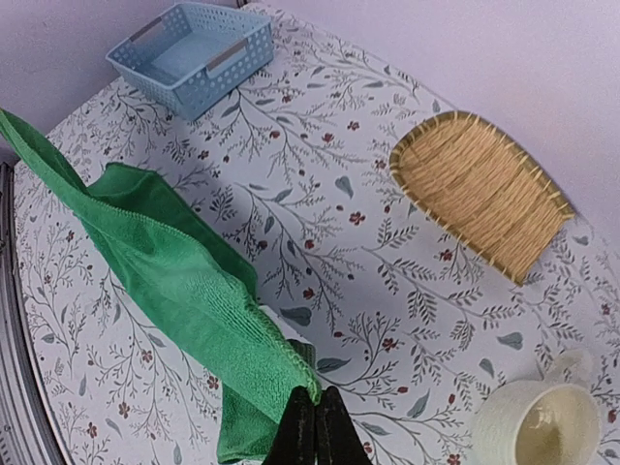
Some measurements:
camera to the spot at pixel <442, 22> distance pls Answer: ~342mm
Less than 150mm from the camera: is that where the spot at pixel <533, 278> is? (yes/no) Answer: no
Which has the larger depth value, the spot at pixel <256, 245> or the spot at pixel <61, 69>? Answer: the spot at pixel <61, 69>
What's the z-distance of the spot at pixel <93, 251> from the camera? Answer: ~395mm
